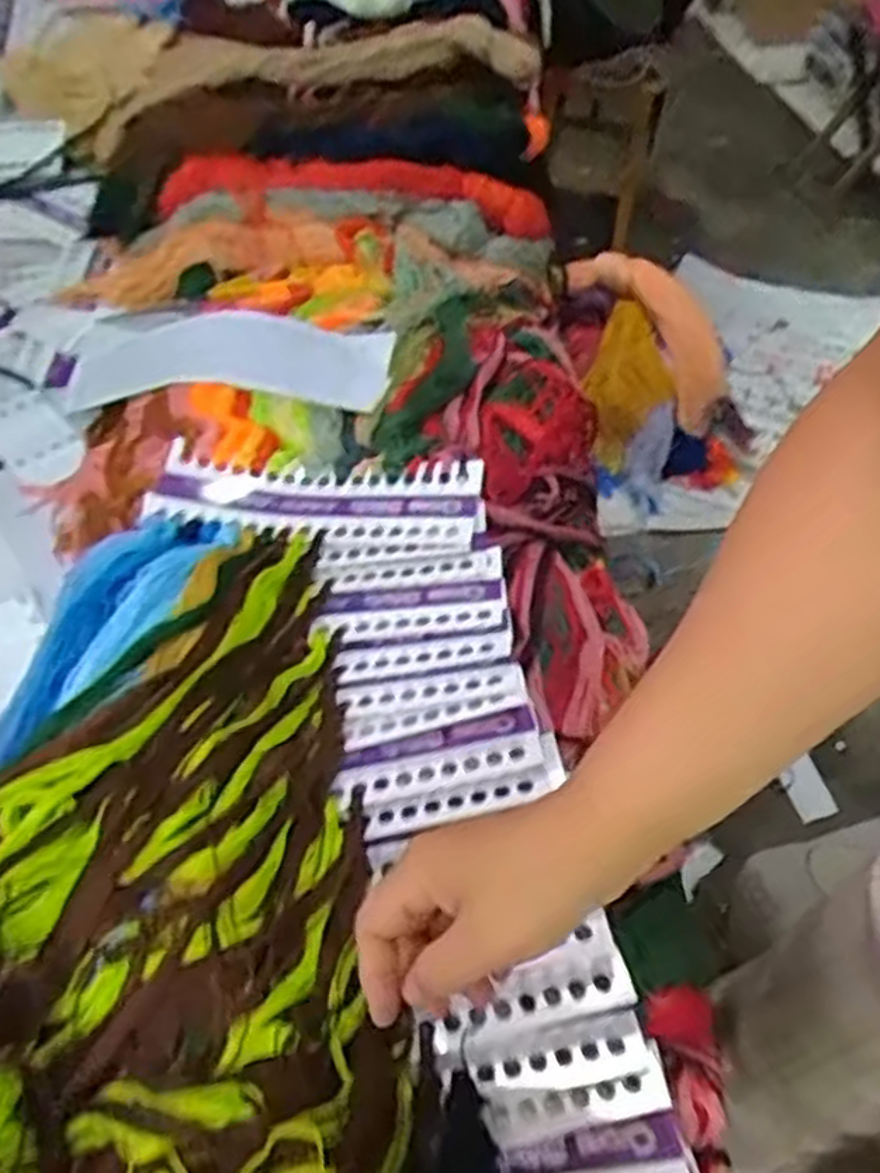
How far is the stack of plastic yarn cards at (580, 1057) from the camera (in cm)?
47.3
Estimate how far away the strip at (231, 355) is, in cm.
85.9
